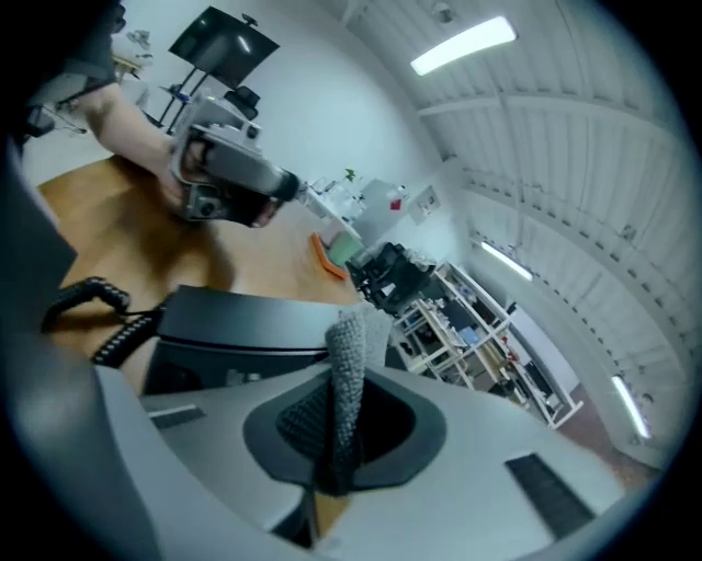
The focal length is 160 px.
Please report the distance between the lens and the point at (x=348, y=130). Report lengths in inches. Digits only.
68.6

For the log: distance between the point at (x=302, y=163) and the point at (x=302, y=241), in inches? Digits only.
81.8

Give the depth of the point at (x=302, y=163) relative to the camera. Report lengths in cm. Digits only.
187.0

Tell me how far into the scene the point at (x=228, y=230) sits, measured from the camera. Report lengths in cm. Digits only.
21.5

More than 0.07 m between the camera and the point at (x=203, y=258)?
yes

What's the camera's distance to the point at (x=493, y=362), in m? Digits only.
2.142

